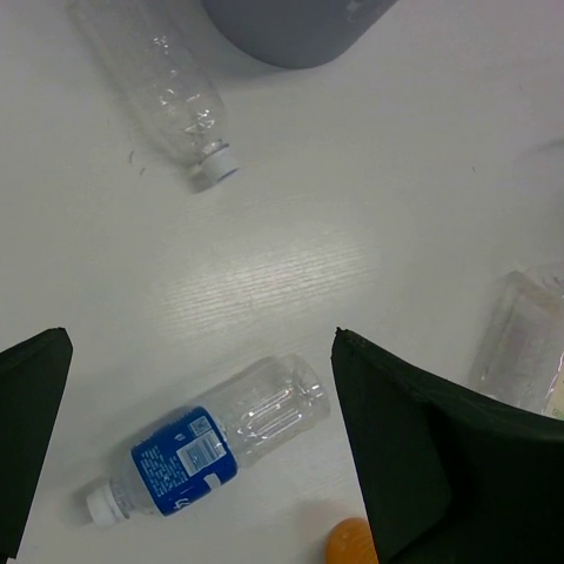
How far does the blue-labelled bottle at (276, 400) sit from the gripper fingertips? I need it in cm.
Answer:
about 26.3 centimeters
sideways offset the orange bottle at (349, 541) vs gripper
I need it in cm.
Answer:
12.4 centimeters right
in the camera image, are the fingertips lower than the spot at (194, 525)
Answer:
no
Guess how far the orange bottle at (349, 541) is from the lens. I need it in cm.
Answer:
about 40.3 centimeters
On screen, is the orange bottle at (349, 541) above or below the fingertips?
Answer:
below
